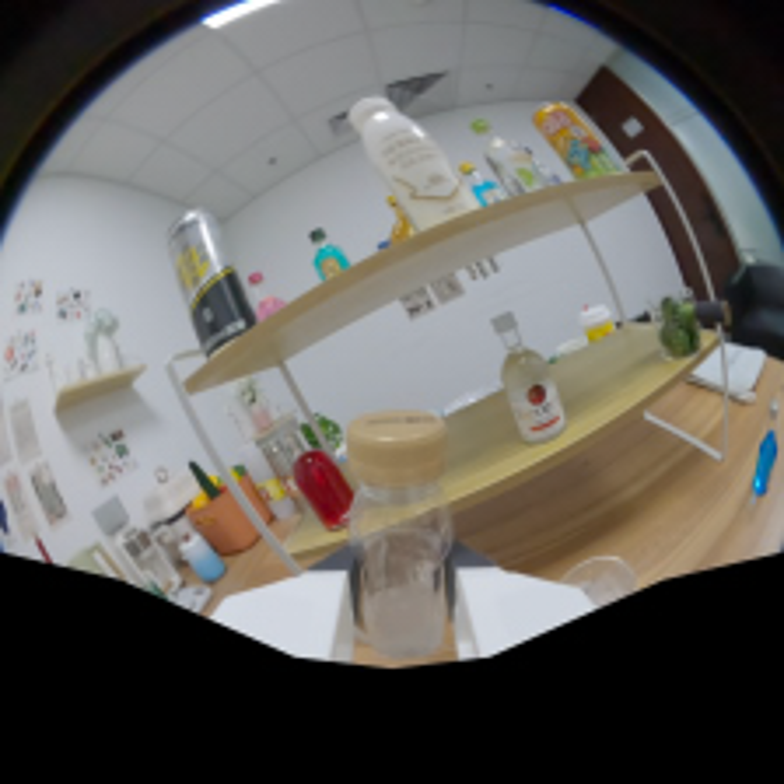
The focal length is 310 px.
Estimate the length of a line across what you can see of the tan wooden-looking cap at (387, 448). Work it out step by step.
True span ≈ 2.9 cm
Opposite edges: (348, 448), (442, 448)
Apparent span = 442 - 348 = 94 px
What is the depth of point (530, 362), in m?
0.199
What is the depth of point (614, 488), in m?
0.296
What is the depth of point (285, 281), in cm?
200.1
